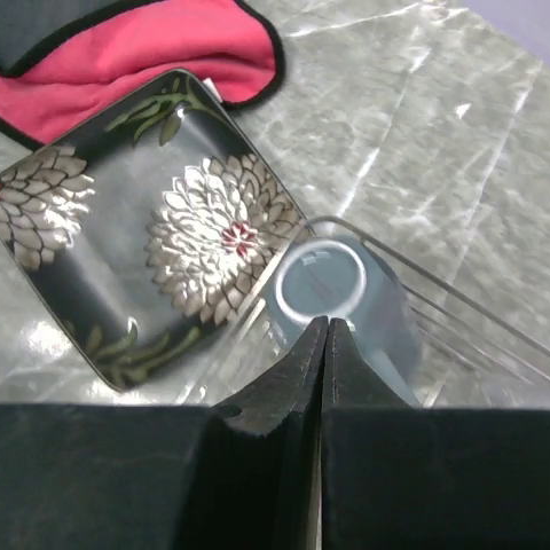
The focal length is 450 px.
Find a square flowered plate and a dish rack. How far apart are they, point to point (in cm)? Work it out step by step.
Square flowered plate: pixel (143, 222), depth ≈ 35.9 cm
Dish rack: pixel (469, 344), depth ≈ 37.6 cm
Offset across the image ≈ 28.2 cm
Depth offset = 37.6 − 35.9 = 1.7 cm
Total distance = √(offset across the image² + depth offset²) = √(28.2² + 1.7²) = 28.3 cm
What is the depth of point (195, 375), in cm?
35.3
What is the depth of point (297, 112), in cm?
39.1
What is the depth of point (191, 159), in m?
0.37
